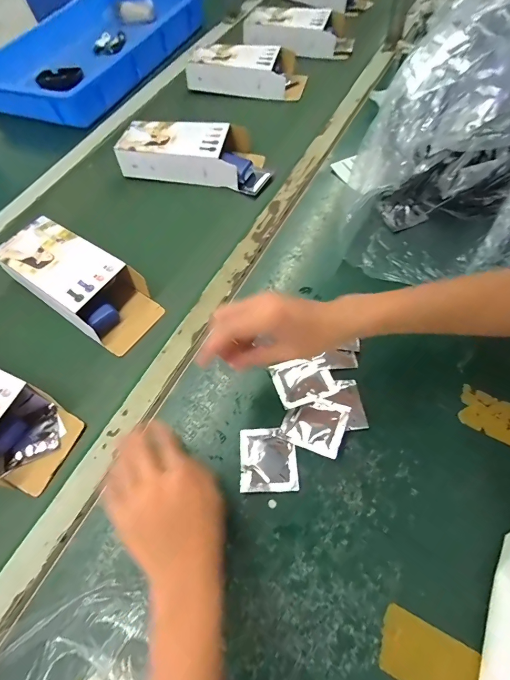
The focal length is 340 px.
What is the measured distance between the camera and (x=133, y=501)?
0.296 m

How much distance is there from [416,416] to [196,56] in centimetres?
83.1

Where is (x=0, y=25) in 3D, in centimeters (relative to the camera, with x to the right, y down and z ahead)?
(-95.6, -118.4, 127.7)

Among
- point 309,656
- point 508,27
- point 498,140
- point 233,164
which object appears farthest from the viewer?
point 233,164

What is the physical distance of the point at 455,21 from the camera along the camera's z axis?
0.423 m

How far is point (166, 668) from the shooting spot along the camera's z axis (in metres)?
0.241

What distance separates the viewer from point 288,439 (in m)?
0.393

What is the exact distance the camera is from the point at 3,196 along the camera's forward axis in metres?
1.465

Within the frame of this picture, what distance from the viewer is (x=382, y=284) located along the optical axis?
48.5cm

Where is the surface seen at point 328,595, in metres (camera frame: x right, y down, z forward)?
(0.071, 0.246, 0.327)

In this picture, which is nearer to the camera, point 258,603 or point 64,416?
point 258,603

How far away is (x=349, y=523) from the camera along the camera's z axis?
0.353m

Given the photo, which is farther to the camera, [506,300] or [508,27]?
[508,27]

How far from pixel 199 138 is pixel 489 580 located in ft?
2.339

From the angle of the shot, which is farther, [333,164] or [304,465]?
[333,164]

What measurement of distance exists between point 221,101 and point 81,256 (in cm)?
52.9

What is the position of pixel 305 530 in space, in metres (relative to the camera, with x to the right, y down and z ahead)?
(0.053, 0.199, 0.354)

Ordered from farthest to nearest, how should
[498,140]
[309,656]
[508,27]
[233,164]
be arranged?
[233,164] > [508,27] > [498,140] > [309,656]

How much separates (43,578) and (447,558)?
40.4 cm

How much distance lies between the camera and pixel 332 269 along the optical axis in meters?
0.493

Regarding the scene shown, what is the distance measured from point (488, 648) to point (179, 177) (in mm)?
730

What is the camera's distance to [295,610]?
32.2cm

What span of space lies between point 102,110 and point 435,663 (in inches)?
39.77
